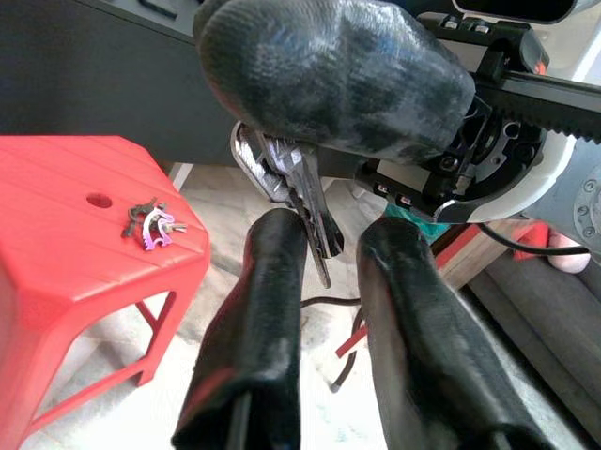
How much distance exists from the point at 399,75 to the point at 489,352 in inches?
2.15

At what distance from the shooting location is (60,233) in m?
0.455

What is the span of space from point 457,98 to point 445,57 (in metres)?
0.010

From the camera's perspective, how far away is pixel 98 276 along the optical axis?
1.455ft

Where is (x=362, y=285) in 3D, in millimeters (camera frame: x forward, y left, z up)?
(91, -14, -15)

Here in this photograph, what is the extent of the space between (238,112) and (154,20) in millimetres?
795

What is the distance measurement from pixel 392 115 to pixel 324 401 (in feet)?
3.543

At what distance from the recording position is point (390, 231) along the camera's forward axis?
0.093 metres

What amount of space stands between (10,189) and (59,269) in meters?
0.129

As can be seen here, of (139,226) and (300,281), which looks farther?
(139,226)

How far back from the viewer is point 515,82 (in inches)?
4.25

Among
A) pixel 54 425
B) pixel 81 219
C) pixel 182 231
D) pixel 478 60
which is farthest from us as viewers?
pixel 54 425

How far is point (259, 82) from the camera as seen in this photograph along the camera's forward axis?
0.213ft

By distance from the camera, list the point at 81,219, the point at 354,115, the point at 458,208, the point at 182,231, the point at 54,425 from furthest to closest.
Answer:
the point at 54,425 > the point at 182,231 > the point at 81,219 > the point at 458,208 > the point at 354,115

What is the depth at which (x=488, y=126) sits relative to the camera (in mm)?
115

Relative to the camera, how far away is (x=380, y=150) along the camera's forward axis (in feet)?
0.291

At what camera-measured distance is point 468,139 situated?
0.117m

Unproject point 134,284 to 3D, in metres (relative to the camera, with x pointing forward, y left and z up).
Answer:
(0.470, 0.213, -0.075)

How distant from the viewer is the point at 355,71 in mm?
71

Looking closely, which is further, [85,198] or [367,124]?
[85,198]

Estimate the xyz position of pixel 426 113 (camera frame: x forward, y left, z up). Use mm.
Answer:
(86, -28, 25)

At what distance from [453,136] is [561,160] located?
4.8 centimetres

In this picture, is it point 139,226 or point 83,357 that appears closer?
point 139,226
